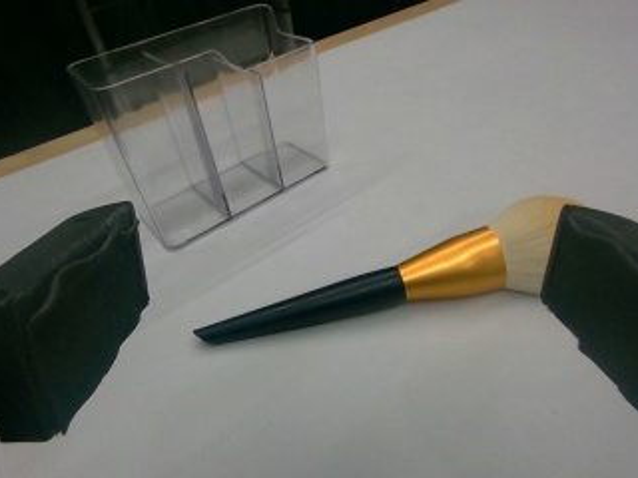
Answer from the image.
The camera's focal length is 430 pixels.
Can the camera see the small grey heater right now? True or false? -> False
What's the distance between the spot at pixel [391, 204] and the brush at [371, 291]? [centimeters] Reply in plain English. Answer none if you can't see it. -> About 8.6 centimetres.
